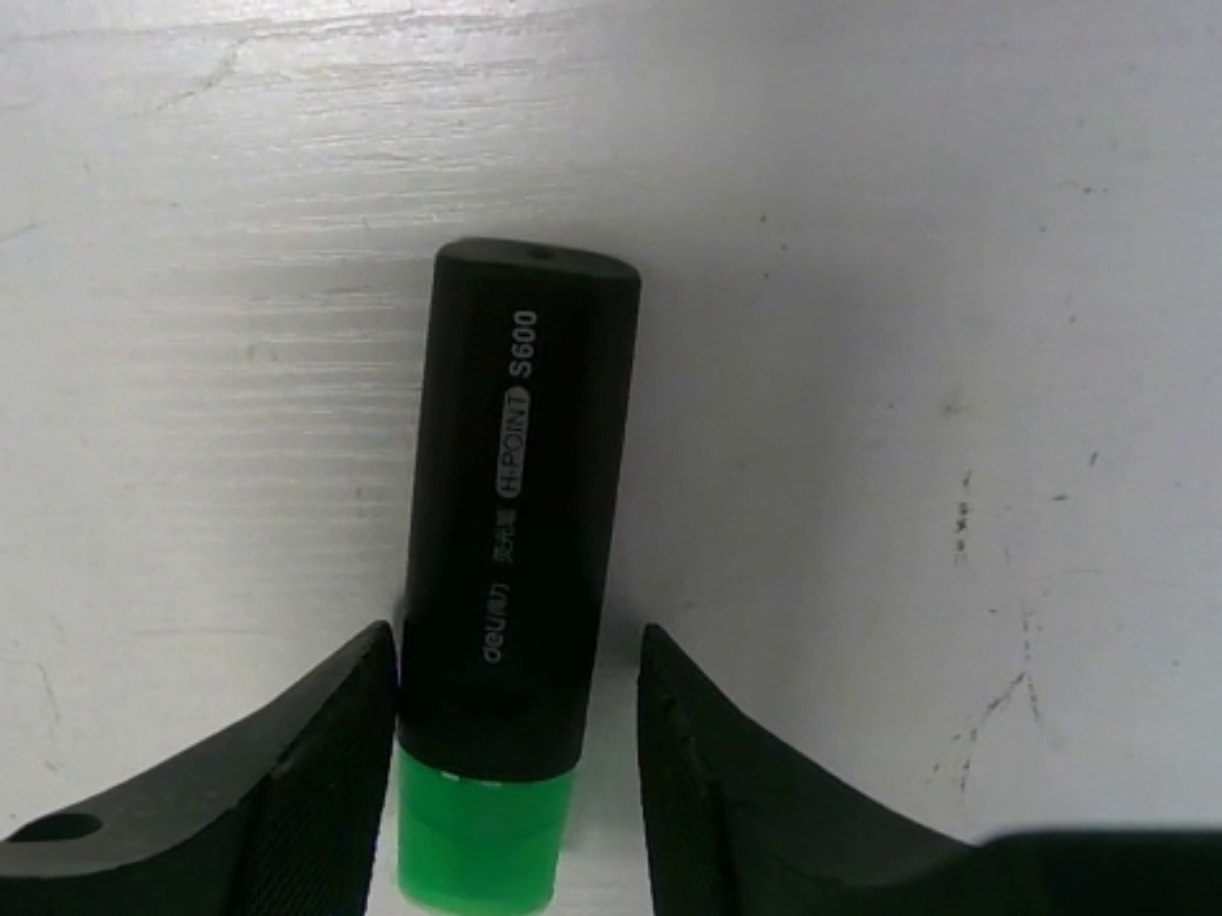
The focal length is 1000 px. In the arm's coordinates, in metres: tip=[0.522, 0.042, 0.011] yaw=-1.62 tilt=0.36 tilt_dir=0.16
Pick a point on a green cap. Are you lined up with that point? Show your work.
Green cap: at (480, 843)
Spot straight below the gripper: (514, 644)
Gap right in the picture ≈ -0.003 m
Gap up in the picture ≈ -0.018 m
Picture right, in the arm's axes = (cos(yaw), sin(yaw)) = (cos(-1.62), sin(-1.62)) = (-0.049, -0.999)
Picture up, in the arm's axes = (-sin(yaw), cos(yaw)) = (0.999, -0.049)
Move = gap right * picture right + gap up * picture up = -0.003 * (-0.049, -0.999) + (-0.018) * (0.999, -0.049) = (-0.018, 0.004) m
Target = tip + move = (0.522, 0.042) + (-0.018, 0.004) = (0.504, 0.046) m
Distance to move = sqrt((-0.018)^2 + 0.004^2) = 0.018 m
Lined up (within 0.02 m)? 0.018 < 0.02, so yes
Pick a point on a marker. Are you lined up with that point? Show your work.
Marker: at (531, 338)
Spot straight below the gripper: (514, 644)
Gap right in the picture ≈ 0.003 m
Gap up in the picture ≈ 0.052 m
Picture right, in the arm's axes = (cos(yaw), sin(yaw)) = (cos(-1.62), sin(-1.62)) = (-0.049, -0.999)
Picture up, in the arm's axes = (-sin(yaw), cos(yaw)) = (0.999, -0.049)
Move = gap right * picture right + gap up * picture up = 0.003 * (-0.049, -0.999) + 0.052 * (0.999, -0.049) = (0.052, -0.006) m
Target = tip + move = (0.522, 0.042) + (0.052, -0.006) = (0.574, 0.036) m
Distance to move = sqrt(0.052^2 + (-0.006)^2) = 0.052 m
Lined up (within 0.02 m)? 0.052 >= 0.02, so no
